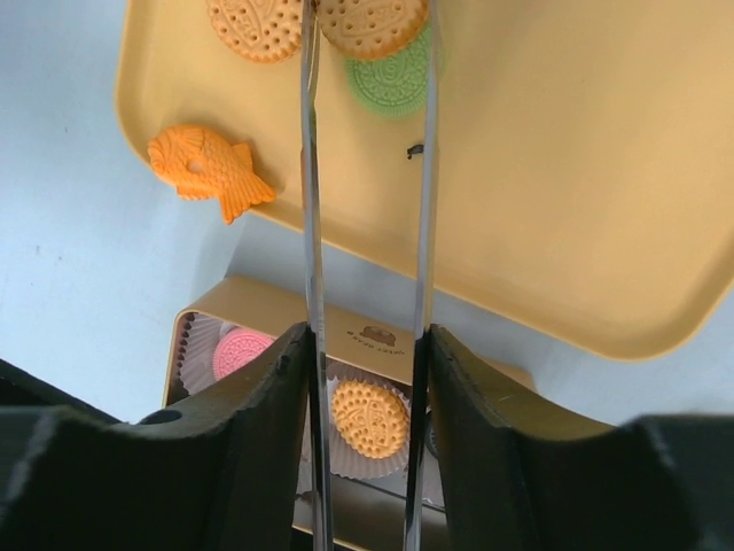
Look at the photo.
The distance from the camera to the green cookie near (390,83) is 20 cm.
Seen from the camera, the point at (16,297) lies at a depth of 29 cm.
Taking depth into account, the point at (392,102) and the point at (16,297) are 27 cm apart.
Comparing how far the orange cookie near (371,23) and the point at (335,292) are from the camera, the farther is the point at (335,292).
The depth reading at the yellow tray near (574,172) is 21 cm.
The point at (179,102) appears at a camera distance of 23 cm.
